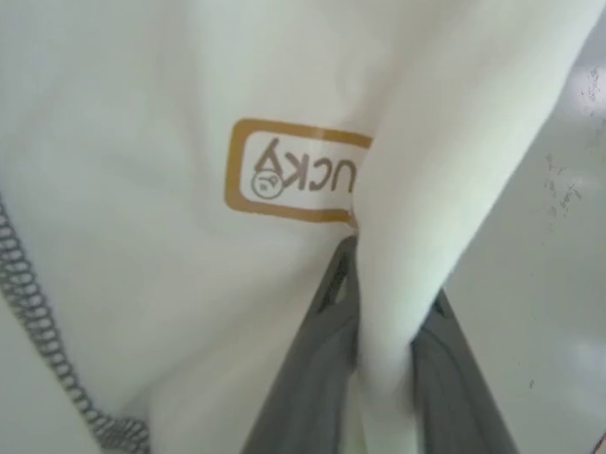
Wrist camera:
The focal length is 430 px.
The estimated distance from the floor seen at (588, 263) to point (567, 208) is 184 millimetres.
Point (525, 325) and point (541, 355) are 120 millimetres apart.
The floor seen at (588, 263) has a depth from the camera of 953 millimetres.
